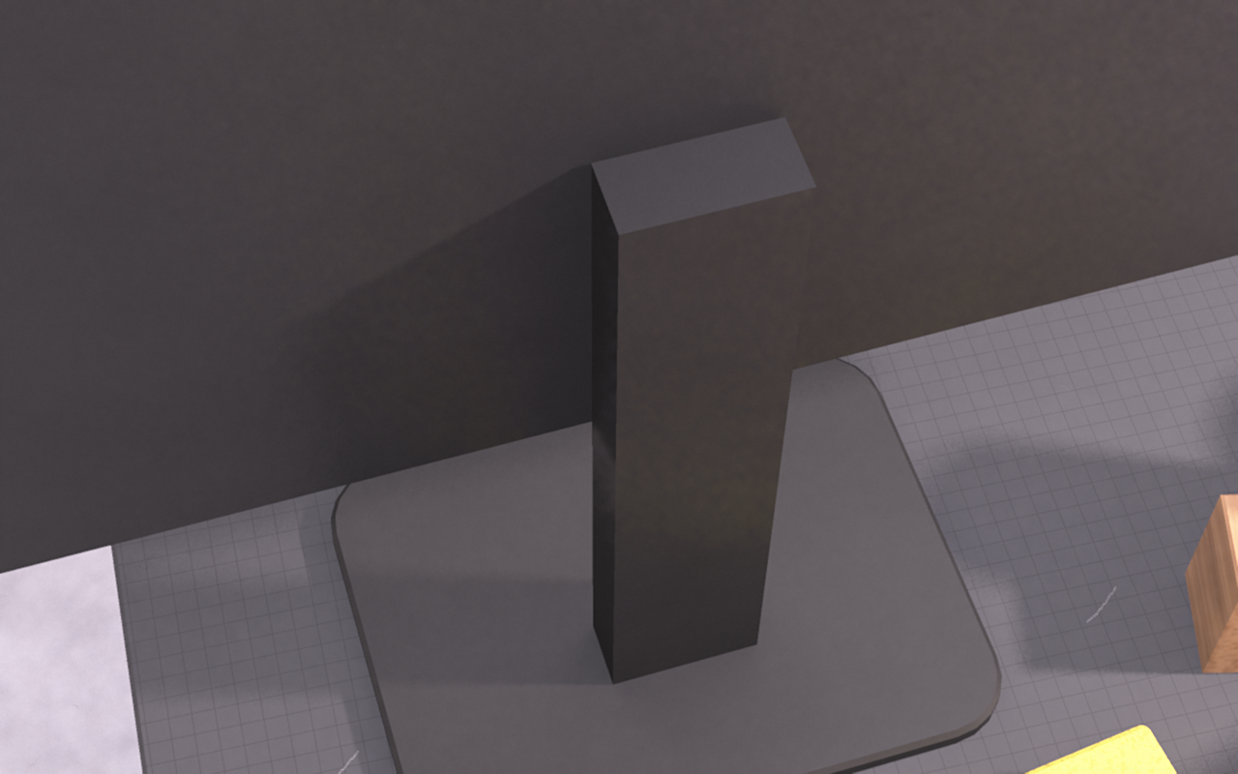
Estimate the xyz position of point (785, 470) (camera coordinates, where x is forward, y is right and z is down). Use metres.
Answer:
(0.878, 0.064, 0.032)

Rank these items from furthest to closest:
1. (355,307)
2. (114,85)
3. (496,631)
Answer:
1. (496,631)
2. (355,307)
3. (114,85)

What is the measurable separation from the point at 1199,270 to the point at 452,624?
34.4 centimetres

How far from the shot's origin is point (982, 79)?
2.100 feet

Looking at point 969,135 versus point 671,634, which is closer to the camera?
point 969,135

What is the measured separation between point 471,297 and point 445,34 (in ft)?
0.365

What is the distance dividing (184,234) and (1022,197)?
0.257 metres

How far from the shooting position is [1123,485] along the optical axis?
34.93 inches

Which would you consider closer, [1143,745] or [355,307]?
[355,307]

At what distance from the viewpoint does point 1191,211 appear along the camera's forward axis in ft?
2.402

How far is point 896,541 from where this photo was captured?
0.862 meters

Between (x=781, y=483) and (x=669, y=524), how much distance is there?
14.1 cm

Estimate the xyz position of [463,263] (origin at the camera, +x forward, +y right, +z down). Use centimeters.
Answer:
(63.7, -4.3, -3.4)

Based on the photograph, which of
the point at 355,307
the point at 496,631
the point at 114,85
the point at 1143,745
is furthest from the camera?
the point at 496,631

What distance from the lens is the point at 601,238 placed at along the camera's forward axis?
2.062ft

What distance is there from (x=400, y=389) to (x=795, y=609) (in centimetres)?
22.6

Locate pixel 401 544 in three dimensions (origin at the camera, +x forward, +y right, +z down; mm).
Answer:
(859, -81, 59)

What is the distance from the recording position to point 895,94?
2.078ft

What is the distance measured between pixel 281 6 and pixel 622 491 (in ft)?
0.759

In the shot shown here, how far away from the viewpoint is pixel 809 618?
0.844 metres

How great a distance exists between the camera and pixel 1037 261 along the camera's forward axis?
729 mm

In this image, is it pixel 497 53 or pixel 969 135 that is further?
pixel 969 135

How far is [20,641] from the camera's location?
165.5 cm
